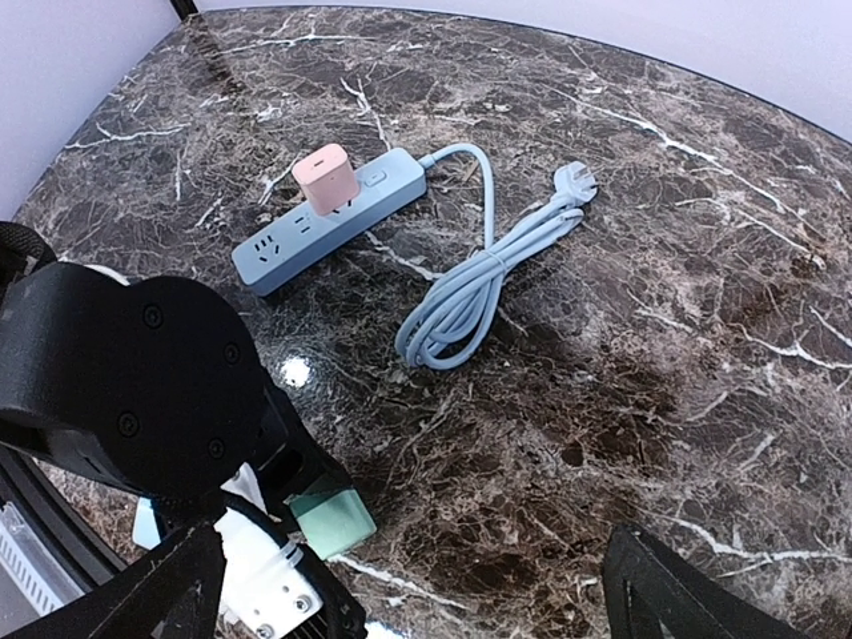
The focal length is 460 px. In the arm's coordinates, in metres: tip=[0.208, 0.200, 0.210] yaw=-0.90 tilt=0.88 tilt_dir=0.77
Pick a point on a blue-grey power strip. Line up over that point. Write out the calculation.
Blue-grey power strip: pixel (300, 238)
Spot straight below the gripper: (456, 527)
Offset right in the image ≈ -0.115 m
Offset up in the image ≈ 0.214 m
Image right, in the arm's axes = (cos(yaw), sin(yaw)) = (cos(-0.90), sin(-0.90)) = (0.622, -0.783)
Image up, in the arm's axes = (-sin(yaw), cos(yaw)) = (0.783, 0.622)
Move = offset right × image right + offset up × image up = -0.115 × (0.622, -0.783) + 0.214 × (0.783, 0.622) = (0.096, 0.223) m
New position = tip + move = (0.208, 0.200) + (0.096, 0.223) = (0.304, 0.423) m
Length of the move = √(0.096² + 0.223²) = 0.243 m
Lined up to begin with (within 0.02 m)? 0.243 ≥ 0.02, so no
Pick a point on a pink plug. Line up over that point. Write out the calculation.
Pink plug: pixel (326, 180)
Spot straight below the gripper: (456, 527)
Offset right in the image ≈ -0.085 m
Offset up in the image ≈ 0.241 m
Image right, in the arm's axes = (cos(yaw), sin(yaw)) = (cos(-0.90), sin(-0.90)) = (0.622, -0.783)
Image up, in the arm's axes = (-sin(yaw), cos(yaw)) = (0.783, 0.622)
Move = offset right × image right + offset up × image up = -0.085 × (0.622, -0.783) + 0.241 × (0.783, 0.622) = (0.136, 0.216) m
New position = tip + move = (0.208, 0.200) + (0.136, 0.216) = (0.344, 0.416) m
Length of the move = √(0.136² + 0.216²) = 0.255 m
Lined up to begin with (within 0.02 m)? 0.255 ≥ 0.02, so no
